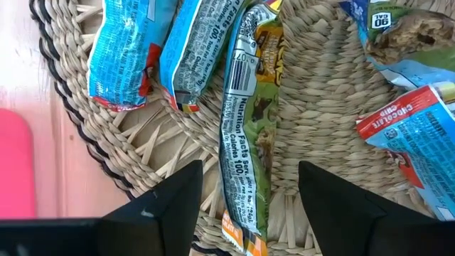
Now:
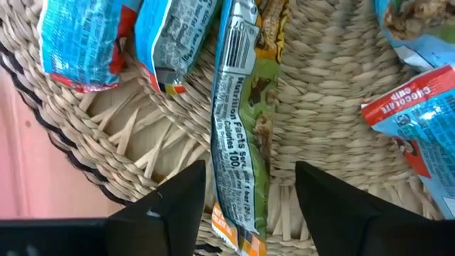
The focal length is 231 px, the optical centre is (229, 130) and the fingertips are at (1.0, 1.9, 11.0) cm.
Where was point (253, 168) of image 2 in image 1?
[255, 174]
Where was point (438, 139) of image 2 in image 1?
[422, 151]
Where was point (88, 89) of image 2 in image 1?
[121, 108]
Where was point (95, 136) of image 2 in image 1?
[124, 148]
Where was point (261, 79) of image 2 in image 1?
[263, 99]
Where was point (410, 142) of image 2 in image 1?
[402, 154]
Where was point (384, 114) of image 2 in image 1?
[375, 128]
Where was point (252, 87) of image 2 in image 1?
[254, 106]
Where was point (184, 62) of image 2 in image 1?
[198, 86]
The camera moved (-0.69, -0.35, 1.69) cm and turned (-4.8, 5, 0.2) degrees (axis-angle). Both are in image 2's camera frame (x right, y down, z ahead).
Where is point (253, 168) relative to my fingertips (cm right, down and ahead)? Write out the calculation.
In image 1: (255, 174)
Lens distortion: small
Without the rotation = (255, 174) rotated by (4.8, -5, -0.2) degrees = (235, 154)
Parallax in x = 235 - 253 = -18 px
Pixels from centre = 235 - 229 = 6 px
Depth = (focal length * move right - pixels from centre * move ahead) / parallax = (231 * (-0.69) - 6 * 1.69) / (-18) = (-159.39 - 10.14) / (-18) = -169.53 / (-18) = 9.4 cm
Right of the camera = (x - centre x) * depth / focal length = (253 - 229) * 9.4 / 231 = 1.0 cm
Down from the camera = (y - centre y) * depth / focal length = (168 - 130) * 9.4 / 231 = 1.5 cm
From the fingertips = (right, down, depth) - fingertips = (1.0, 1.5, 9.4) - (1.0, 1.9, 11.0) = (0.0, -0.4, -1.6) cm
Would closing now pinch that exact spot? yes
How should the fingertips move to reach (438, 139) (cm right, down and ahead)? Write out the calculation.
In image 1: (422, 151)
Lens distortion: small
Without the rotation = (422, 151) rotated by (4.8, -5, -0.2) degrees = (389, 130)
Parallax in x = 389 - 438 = -49 px
Pixels from centre = 389 - 229 = 160 px
Depth = (focal length * move right - pixels from centre * move ahead) / parallax = (231 * (-0.69) - 160 * 1.69) / (-49) = (-159.39 - 270.4) / (-49) = -429.79 / (-49) = 8.8 cm
Right of the camera = (x - centre x) * depth / focal length = (438 - 229) * 8.8 / 231 = 8.0 cm
Down from the camera = (y - centre y) * depth / focal length = (139 - 130) * 8.8 / 231 = 0.3 cm
From the fingertips = (right, down, depth) - fingertips = (8.0, 0.3, 8.8) - (1.0, 1.9, 11.0) = (7.0, -1.6, -2.2) cm
Would closing now pinch that exact spot? no
